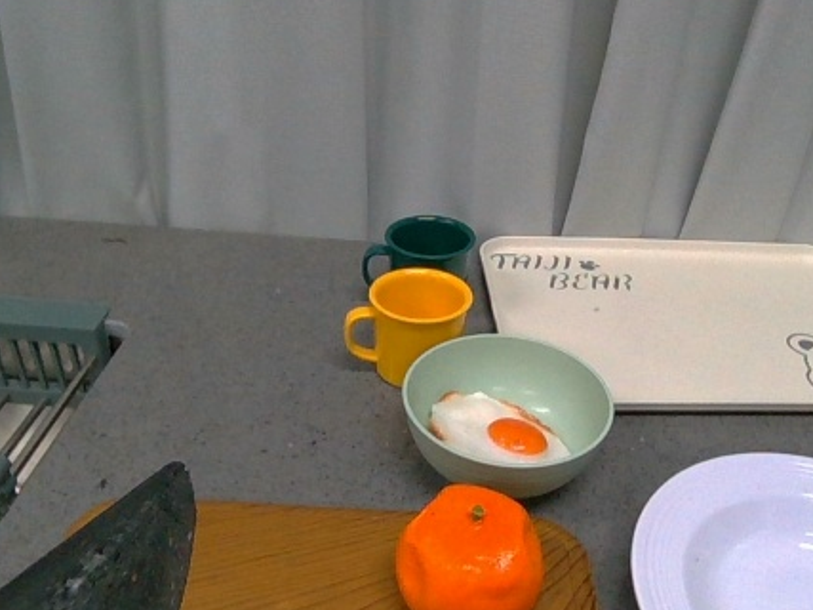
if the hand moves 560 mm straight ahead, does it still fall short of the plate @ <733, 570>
no
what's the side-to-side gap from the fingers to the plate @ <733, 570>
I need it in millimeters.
right 162
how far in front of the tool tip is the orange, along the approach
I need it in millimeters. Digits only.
179
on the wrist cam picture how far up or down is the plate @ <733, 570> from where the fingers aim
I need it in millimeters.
down 258
